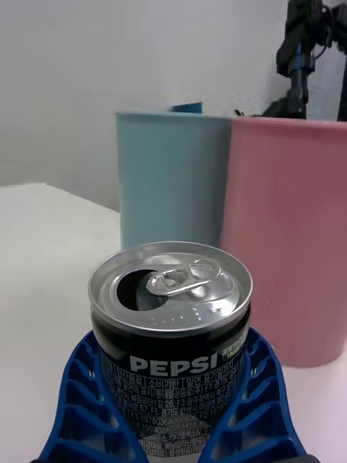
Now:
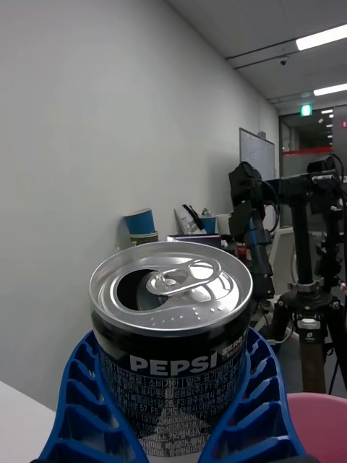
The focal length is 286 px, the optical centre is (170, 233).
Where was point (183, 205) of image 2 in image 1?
[234, 110]
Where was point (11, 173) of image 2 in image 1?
[71, 35]
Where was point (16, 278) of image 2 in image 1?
[69, 142]
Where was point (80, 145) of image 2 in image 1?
[139, 17]
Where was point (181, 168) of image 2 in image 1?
[240, 67]
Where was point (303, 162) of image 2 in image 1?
out of view
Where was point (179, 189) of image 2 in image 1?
[234, 92]
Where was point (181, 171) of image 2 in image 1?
[240, 72]
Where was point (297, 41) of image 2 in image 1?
out of view
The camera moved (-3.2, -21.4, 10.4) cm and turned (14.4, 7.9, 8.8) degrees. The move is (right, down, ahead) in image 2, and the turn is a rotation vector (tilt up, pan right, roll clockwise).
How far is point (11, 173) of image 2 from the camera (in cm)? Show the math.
In image 1: (71, 35)
Lens distortion: too large to triangulate
Depth by eye ~ 130.2 cm
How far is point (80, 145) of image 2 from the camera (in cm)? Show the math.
In image 1: (139, 17)
Lens distortion: too large to triangulate
Depth by eye ~ 163.9 cm
